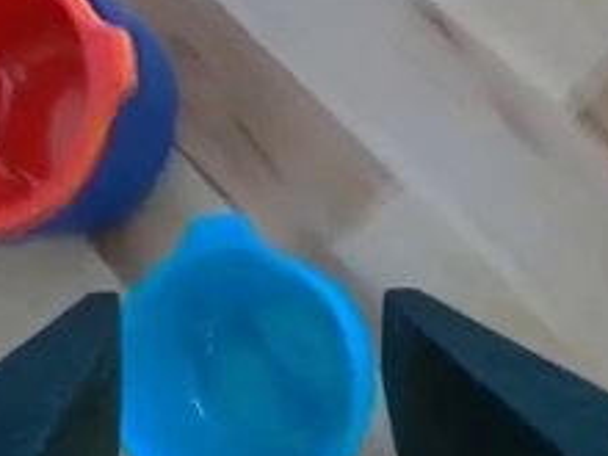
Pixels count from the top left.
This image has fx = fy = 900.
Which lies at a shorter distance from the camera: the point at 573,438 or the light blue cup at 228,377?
Looks like the point at 573,438.
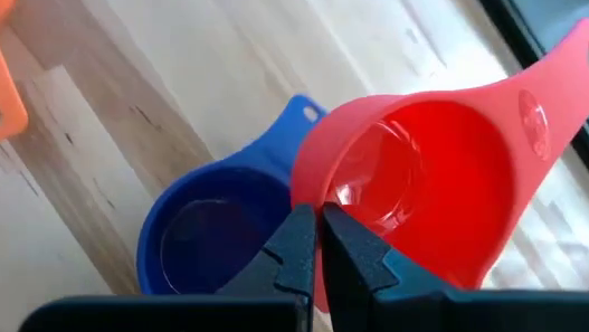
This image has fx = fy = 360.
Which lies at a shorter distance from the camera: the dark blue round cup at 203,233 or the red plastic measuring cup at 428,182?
Looks like the red plastic measuring cup.
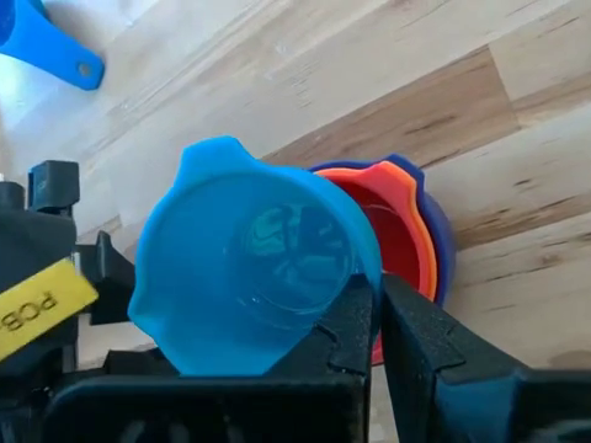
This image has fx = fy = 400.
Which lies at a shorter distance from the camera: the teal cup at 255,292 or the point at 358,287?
Looks like the point at 358,287.
